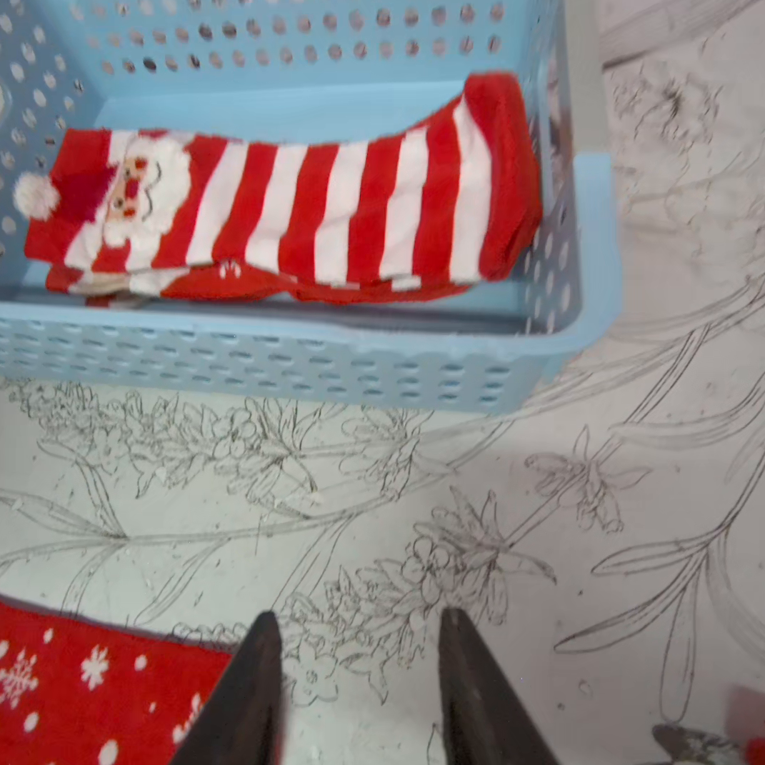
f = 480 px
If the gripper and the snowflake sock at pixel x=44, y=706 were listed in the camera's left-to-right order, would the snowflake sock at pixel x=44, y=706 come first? Yes
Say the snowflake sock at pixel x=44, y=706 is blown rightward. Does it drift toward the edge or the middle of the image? The middle
